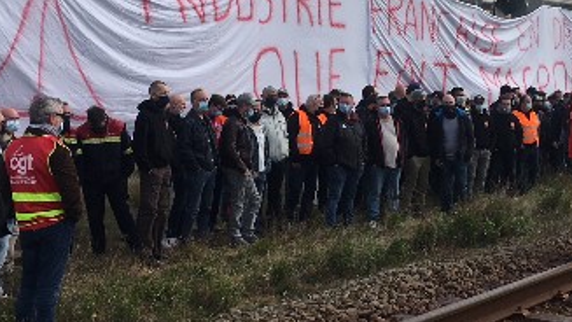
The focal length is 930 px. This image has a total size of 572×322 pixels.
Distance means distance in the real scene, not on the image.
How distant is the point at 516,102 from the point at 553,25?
4.09m

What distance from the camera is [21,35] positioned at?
8542 millimetres

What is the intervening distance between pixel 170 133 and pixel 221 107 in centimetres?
105

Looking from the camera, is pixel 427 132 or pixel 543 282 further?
pixel 427 132

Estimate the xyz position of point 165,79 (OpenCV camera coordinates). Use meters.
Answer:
(-1.25, -0.85, 9.95)

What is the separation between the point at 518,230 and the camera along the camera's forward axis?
9.95 metres

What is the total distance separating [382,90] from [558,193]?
2.82 m

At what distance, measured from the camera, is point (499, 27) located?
1527cm

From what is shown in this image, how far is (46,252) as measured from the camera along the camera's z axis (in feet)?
20.3

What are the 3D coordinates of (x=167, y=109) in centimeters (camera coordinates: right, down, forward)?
(-114, -50, 921)

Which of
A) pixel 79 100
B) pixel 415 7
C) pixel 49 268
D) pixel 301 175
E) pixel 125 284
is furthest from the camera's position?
pixel 415 7

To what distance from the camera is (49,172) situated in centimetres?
603

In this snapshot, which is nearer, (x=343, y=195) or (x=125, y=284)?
(x=125, y=284)

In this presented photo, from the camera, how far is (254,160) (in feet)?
33.0

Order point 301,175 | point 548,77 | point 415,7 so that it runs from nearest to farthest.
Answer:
point 301,175, point 415,7, point 548,77

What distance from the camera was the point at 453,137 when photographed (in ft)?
38.3

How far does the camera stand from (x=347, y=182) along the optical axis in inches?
435

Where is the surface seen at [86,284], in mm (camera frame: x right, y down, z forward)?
(-1616, 1004, 7916)

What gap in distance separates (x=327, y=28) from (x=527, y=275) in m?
5.36

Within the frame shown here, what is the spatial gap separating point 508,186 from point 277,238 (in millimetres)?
4841

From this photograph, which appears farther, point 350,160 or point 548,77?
point 548,77

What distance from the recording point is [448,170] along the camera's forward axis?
38.6ft

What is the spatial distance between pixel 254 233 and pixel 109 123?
2.06 m
